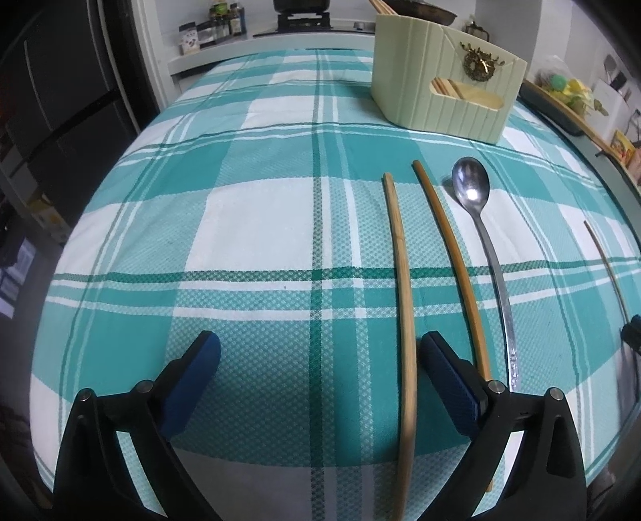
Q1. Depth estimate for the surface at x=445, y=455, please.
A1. About 3.0 in

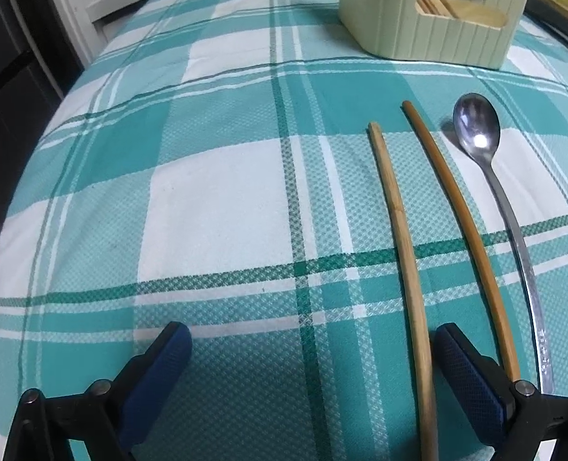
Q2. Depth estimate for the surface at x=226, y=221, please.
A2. About 5.5 in

